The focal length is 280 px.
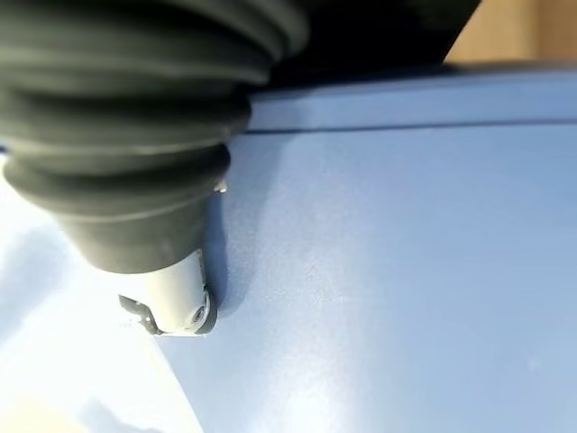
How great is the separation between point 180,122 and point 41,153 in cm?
2.7

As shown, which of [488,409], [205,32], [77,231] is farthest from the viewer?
[488,409]

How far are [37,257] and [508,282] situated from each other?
26.9 centimetres

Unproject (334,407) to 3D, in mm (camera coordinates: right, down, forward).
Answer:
(37, 109, 176)

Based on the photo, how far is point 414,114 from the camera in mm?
100

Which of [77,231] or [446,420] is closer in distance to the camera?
[77,231]

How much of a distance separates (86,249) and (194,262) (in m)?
0.033

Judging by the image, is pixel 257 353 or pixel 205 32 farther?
pixel 257 353

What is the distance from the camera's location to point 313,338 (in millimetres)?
155

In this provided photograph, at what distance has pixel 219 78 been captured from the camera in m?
0.056

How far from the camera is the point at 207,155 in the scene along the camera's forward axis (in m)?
0.073

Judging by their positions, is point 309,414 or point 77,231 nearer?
point 77,231

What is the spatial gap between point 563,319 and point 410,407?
0.287 ft

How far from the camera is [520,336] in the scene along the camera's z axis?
12.7 cm

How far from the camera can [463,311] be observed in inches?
5.08

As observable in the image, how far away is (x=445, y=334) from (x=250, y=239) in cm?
10.4

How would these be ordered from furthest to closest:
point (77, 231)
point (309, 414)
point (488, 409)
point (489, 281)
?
point (309, 414)
point (488, 409)
point (489, 281)
point (77, 231)

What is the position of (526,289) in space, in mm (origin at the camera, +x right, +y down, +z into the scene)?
(105, 24, 118)

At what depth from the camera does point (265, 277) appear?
13.6cm

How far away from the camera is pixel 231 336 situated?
0.536ft

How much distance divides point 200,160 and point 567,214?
13.1 centimetres

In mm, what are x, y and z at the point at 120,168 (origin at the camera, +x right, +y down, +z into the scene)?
(-35, -14, 65)

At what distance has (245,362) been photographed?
0.559 feet
